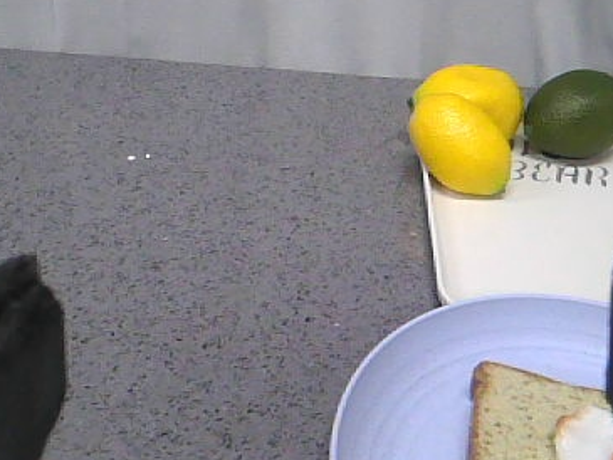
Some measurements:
How much farther away does the surface at (x=382, y=86) sit than the surface at (x=324, y=450)?
34.3 cm.
Quick one: depth of the surface at (x=308, y=138)?
63.4 cm.
Now find how far the surface at (x=126, y=151) is from the surface at (x=323, y=319).
22.5 cm.
Camera-to-surface at (x=126, y=151) range?
59.9 cm.
Need depth of the surface at (x=286, y=323) from the camera.
45.2 cm.
